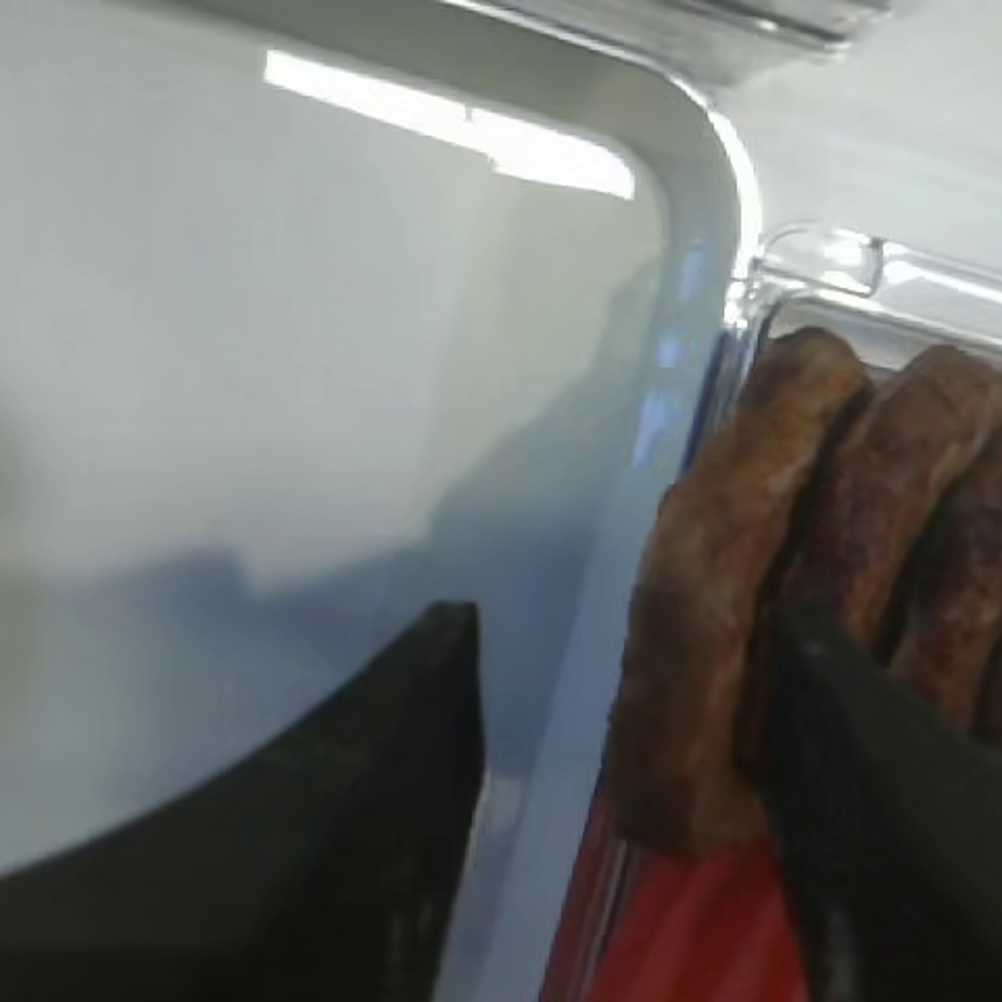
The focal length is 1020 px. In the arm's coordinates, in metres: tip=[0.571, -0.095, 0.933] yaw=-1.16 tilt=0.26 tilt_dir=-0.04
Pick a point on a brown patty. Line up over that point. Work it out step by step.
Brown patty: at (984, 541)
Spot straight below the gripper: (606, 676)
Gap right in the picture ≈ 0.060 m
Gap up in the picture ≈ 0.016 m
Picture right, in the arm's axes = (cos(yaw), sin(yaw)) = (cos(-1.16), sin(-1.16)) = (0.399, -0.917)
Picture up, in the arm's axes = (-sin(yaw), cos(yaw)) = (0.917, 0.399)
Move = gap right · picture right + gap up · picture up = 0.060 · (0.399, -0.917) + 0.016 · (0.917, 0.399) = (0.039, -0.049) m
New position = tip + move = (0.571, -0.095) + (0.039, -0.049) = (0.610, -0.144) m
Length of the move = √(0.039² + (-0.049)²) = 0.063 m
Lined up to begin with (within 0.02 m)? 0.063 ≥ 0.02, so no
